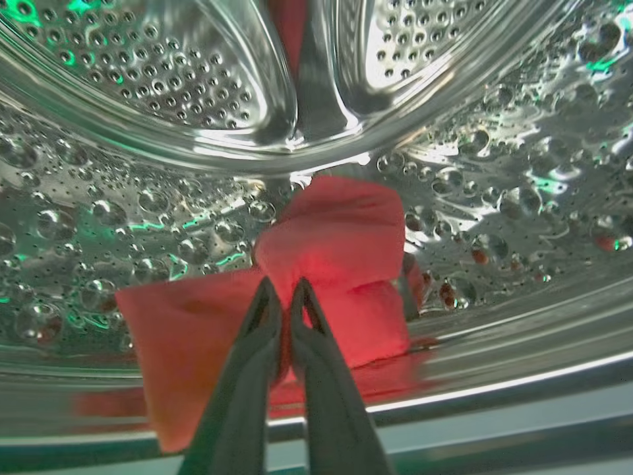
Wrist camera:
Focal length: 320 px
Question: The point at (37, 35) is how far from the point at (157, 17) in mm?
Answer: Straight line: 93 mm.

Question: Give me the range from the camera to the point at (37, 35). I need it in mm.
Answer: The point at (37, 35) sits about 224 mm away.

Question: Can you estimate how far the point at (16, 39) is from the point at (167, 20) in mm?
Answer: Roughly 114 mm.

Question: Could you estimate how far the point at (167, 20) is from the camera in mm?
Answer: It's about 236 mm away.

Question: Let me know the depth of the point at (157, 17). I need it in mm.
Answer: 234 mm, roughly.

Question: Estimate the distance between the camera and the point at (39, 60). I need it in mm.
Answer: The depth is 231 mm.

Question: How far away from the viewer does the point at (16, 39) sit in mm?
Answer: Somewhere near 220 mm.

